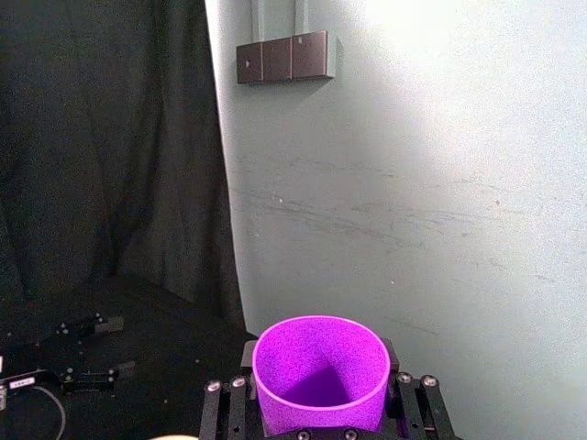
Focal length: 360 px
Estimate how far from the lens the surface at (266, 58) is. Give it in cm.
Maybe 84.0 centimetres.

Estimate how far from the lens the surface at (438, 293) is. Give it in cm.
Maybe 73.8 centimetres.

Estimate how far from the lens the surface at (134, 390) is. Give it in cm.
Maybe 53.9 centimetres.

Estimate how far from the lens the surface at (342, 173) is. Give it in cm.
Maybe 81.6 centimetres.

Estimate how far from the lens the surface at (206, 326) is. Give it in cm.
Maybe 68.8 centimetres.

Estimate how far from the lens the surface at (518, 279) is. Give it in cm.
Maybe 64.0 centimetres.

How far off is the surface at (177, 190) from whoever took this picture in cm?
The surface at (177, 190) sits about 98.2 centimetres away.

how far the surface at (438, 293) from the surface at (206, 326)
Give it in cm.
approx 46.9 centimetres

